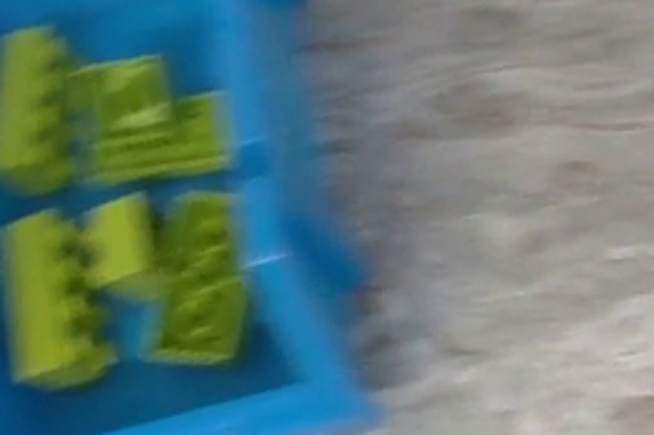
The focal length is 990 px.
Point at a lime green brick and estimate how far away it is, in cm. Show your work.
Position in the image: (31, 64)
Opposite edges: (26, 28), (26, 192)
Size in pixels = 192 − 28 = 164 px
True size ≈ 7.1 cm
Depth = focal length × true size ÷ size in pixels = 990 × 7.1 ÷ 164 = 42.9 cm
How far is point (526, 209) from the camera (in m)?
0.380
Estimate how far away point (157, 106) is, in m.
0.395
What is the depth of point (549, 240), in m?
0.374
